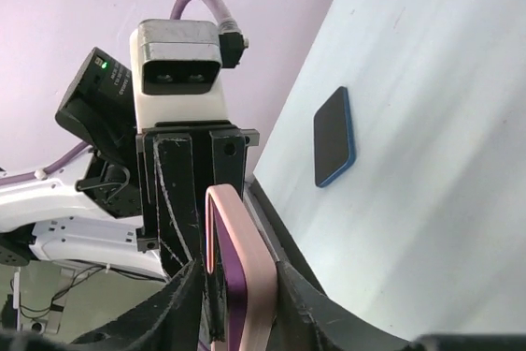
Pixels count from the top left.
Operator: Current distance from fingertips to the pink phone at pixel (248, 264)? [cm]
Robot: About 2.5 centimeters
